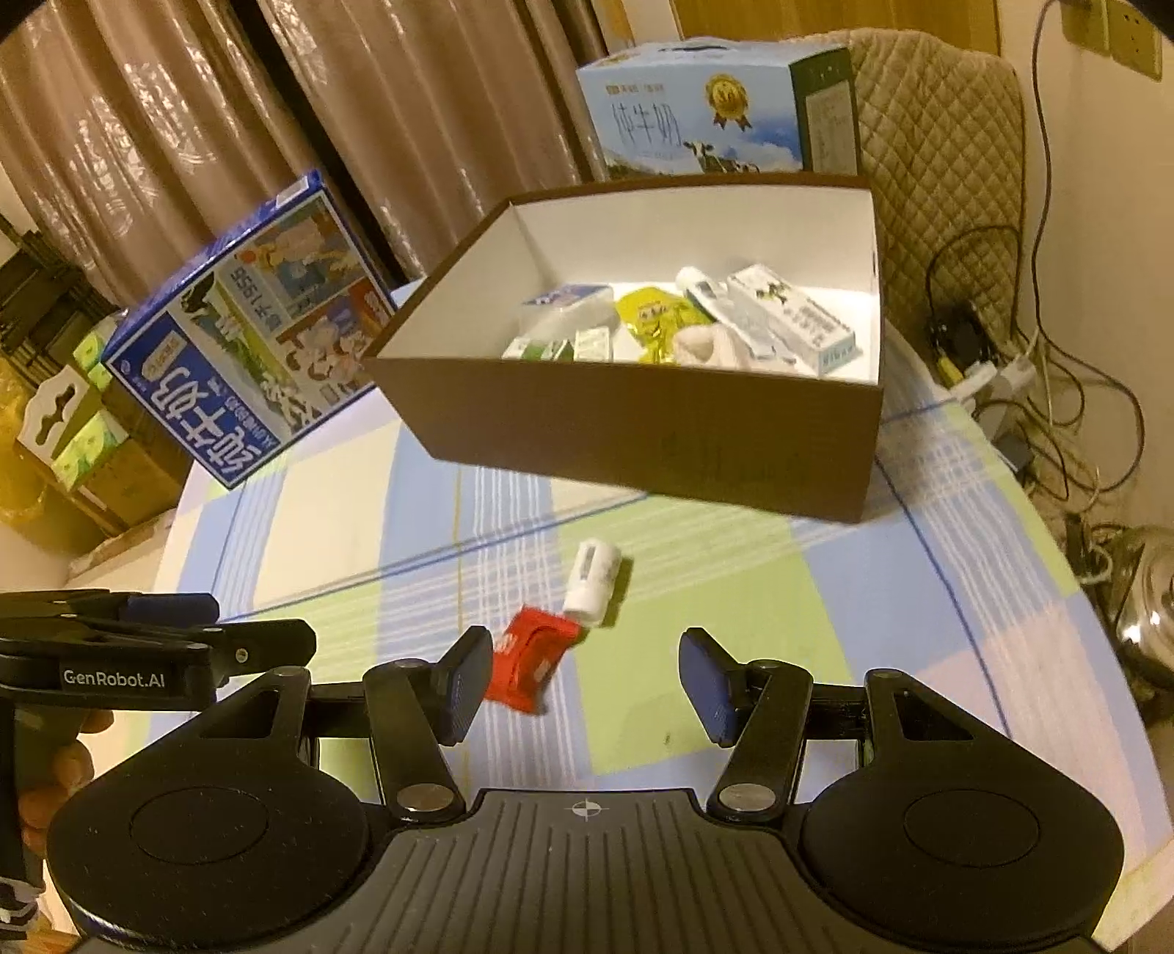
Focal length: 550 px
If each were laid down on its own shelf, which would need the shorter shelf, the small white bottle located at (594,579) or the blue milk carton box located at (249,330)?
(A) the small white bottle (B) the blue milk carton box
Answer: (A) the small white bottle
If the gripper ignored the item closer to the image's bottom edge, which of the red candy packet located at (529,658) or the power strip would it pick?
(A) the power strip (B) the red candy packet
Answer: (A) the power strip
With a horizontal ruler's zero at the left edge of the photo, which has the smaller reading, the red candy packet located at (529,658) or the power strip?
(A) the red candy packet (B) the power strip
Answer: (A) the red candy packet
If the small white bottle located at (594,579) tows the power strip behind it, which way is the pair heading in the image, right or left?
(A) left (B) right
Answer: (A) left
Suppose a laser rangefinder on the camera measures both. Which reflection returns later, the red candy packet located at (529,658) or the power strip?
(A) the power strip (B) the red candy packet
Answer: (A) the power strip
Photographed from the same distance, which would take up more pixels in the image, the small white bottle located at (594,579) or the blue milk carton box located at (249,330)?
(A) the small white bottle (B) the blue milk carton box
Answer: (B) the blue milk carton box
